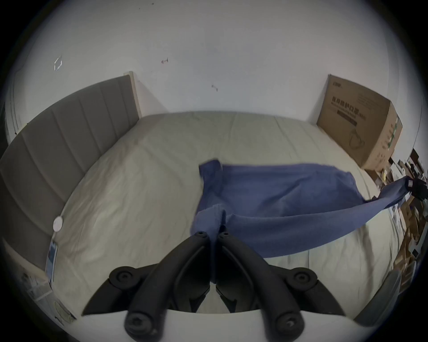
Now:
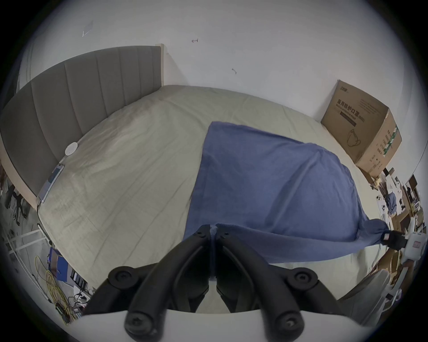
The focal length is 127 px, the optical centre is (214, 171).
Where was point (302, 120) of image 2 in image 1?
[299, 131]
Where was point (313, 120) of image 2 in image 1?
[308, 125]
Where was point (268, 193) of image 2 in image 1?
hidden
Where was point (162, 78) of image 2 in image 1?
[138, 108]
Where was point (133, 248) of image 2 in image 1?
out of view
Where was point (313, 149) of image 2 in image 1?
[320, 180]
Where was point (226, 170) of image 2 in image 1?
hidden
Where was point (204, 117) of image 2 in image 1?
[185, 169]
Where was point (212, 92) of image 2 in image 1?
[193, 119]
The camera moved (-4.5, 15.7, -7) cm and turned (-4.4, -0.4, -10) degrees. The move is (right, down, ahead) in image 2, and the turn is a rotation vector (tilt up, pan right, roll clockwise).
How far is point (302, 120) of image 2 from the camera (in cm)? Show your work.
In image 1: (299, 131)
Lens distortion: too large to triangulate
Depth ≈ 70.4 cm
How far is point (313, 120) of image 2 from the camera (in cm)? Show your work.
In image 1: (308, 125)
Lens distortion: too large to triangulate
Depth ≈ 81.3 cm
